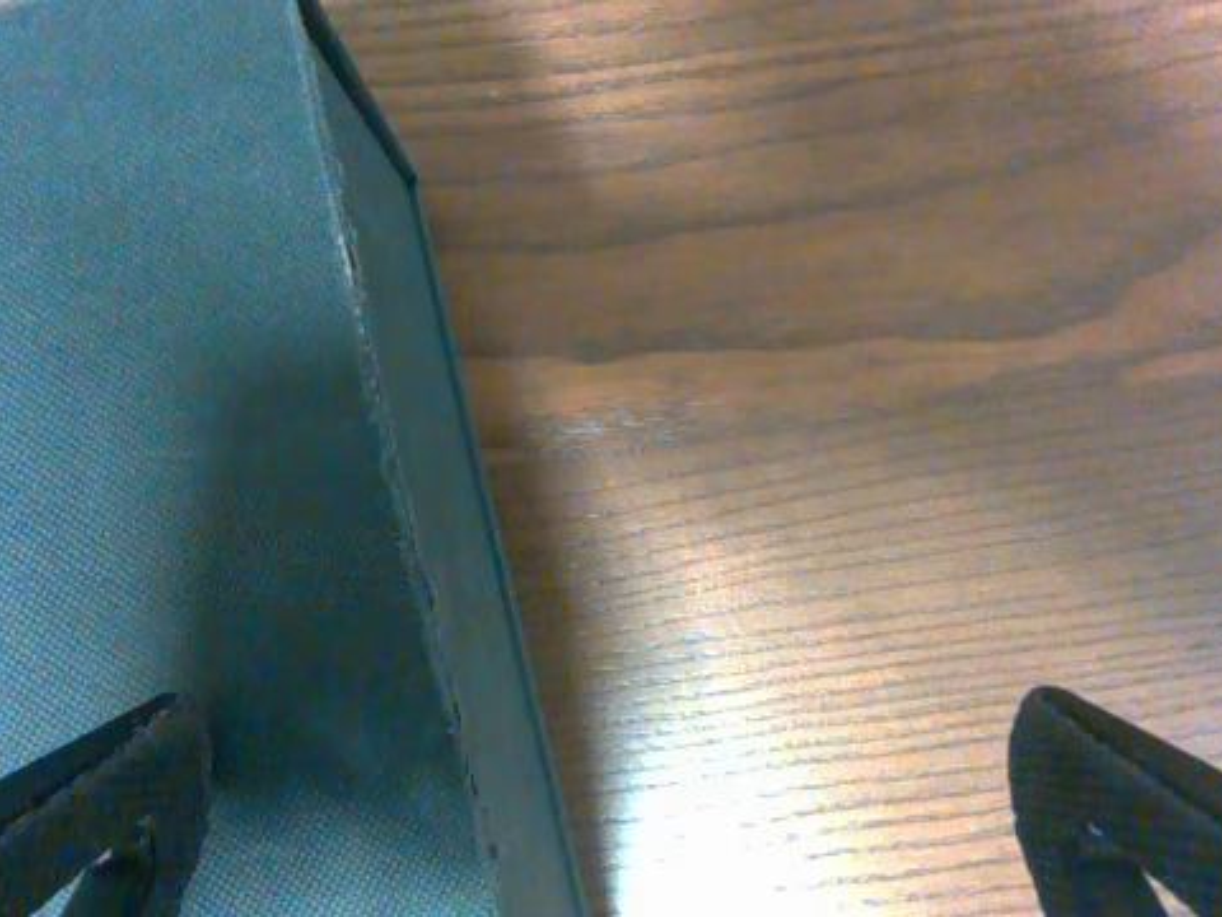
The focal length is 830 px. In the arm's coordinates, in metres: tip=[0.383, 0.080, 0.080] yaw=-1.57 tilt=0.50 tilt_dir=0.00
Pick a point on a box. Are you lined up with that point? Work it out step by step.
Box: pixel (136, 482)
Where the gripper would land: (596, 639)
Offset right in the image ~ -0.065 m
Offset up in the image ~ 0.031 m
Image right, in the arm's axes = (cos(yaw), sin(yaw)) = (cos(-1.57), sin(-1.57)) = (0.001, -1.000)
Image up, in the arm's axes = (-sin(yaw), cos(yaw)) = (1.000, 0.001)
Move = offset right * image right + offset up * image up = -0.065 * (0.001, -1.000) + 0.031 * (1.000, 0.001) = (0.031, 0.065) m
Target = tip + move = (0.383, 0.080) + (0.031, 0.065) = (0.414, 0.145) m
Distance to move = sqrt(0.031**2 + 0.065**2) = 0.072 m
Lined up (within 0.02 m)? 0.072 >= 0.02, so no
